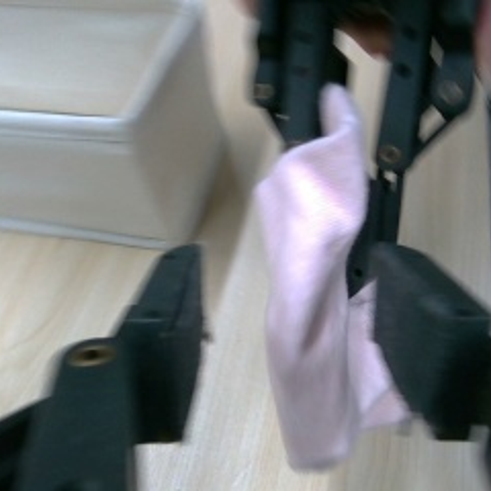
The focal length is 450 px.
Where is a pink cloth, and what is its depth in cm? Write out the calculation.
Location: (336, 395)
Edges: (298, 145), (347, 452)
Size in the image = √((347 - 298)² + (452 - 145)²) = 311 px
Physical size ≈ 8.9 cm
Distance from the camera = focal length · physical size / size in the image = 450 · 8.9 / 311 = 12.9 cm
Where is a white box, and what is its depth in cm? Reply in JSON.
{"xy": [19, 115], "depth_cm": 19.5}
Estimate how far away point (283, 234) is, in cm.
12.2
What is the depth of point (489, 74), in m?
0.12
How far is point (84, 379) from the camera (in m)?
0.06
